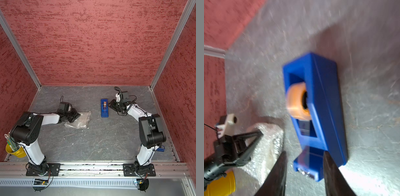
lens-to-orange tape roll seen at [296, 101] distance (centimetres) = 13.3
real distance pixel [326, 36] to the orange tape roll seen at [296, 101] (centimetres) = 13.2
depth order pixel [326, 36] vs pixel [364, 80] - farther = pixel [326, 36]
